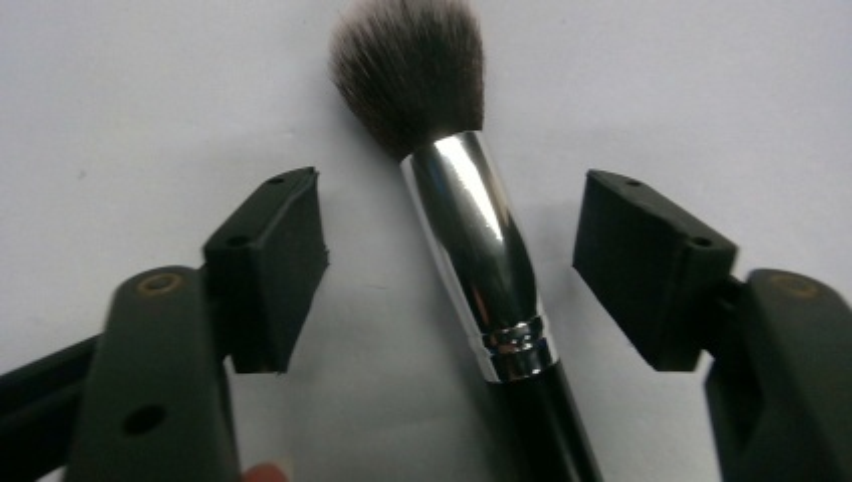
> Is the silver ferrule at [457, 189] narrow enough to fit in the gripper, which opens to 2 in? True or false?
True
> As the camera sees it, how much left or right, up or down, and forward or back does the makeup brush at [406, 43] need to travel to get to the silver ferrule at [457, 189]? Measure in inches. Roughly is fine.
0 in right, 1 in down and 0 in forward
